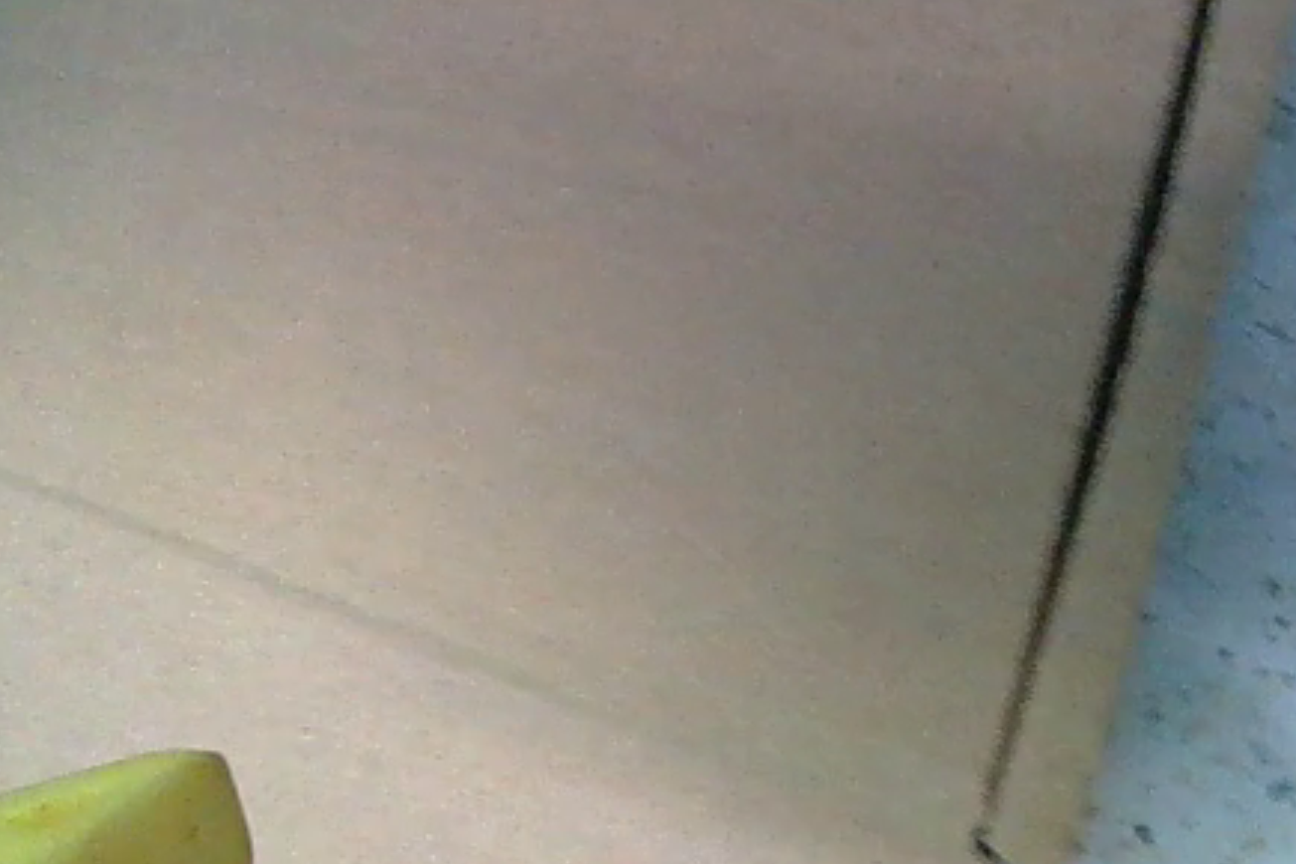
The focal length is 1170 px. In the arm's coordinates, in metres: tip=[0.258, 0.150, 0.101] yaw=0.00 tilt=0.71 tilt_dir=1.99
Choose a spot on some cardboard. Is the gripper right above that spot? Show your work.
Cardboard: at (504, 144)
Going straight down, the gripper lands at: (951, 739)
Offset right in the picture ~ -0.062 m
Offset up in the picture ~ 0.080 m
Picture right, in the arm's axes = (cos(yaw), sin(yaw)) = (cos(0.00), sin(0.00)) = (1.000, 0.000)
Picture up, in the arm's axes = (-sin(yaw), cos(yaw)) = (0.000, 1.000)
Move = offset right * picture right + offset up * picture up = -0.062 * (1.000, 0.000) + 0.080 * (0.000, 1.000) = (-0.062, 0.080) m
Goal = tip + move = (0.258, 0.150) + (-0.062, 0.080) = (0.196, 0.230) m
Distance to move = sqrt((-0.062)**2 + 0.080**2) = 0.101 m
Lined up (within 0.02 m)? 0.101 >= 0.02, so no
